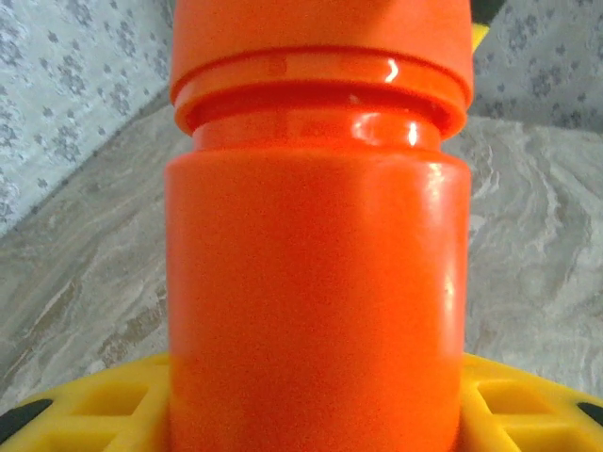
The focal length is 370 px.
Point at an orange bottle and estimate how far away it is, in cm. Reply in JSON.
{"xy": [317, 202], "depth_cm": 4.7}
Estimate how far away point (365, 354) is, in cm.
5.0
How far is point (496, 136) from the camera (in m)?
0.523
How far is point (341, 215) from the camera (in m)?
0.047
